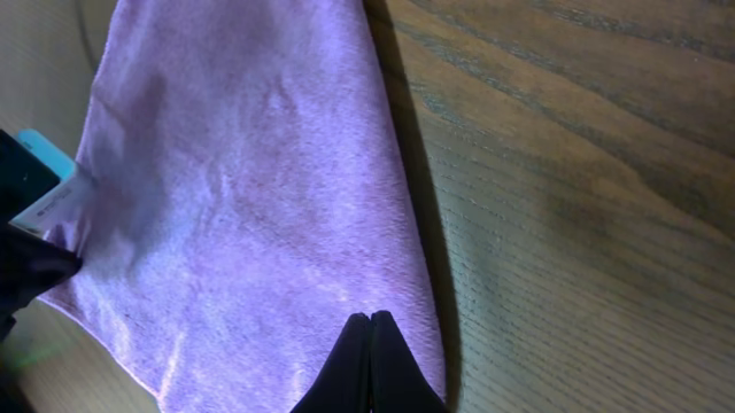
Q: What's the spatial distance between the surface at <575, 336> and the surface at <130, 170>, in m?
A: 0.260 meters.
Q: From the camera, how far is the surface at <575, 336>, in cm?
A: 14.2 centimeters.
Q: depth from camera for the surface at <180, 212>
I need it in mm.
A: 218 millimeters.
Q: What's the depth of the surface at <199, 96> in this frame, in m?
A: 0.208 meters.
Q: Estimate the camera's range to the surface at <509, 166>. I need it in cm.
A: 14.7 centimeters.
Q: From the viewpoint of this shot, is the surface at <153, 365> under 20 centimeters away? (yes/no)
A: No.
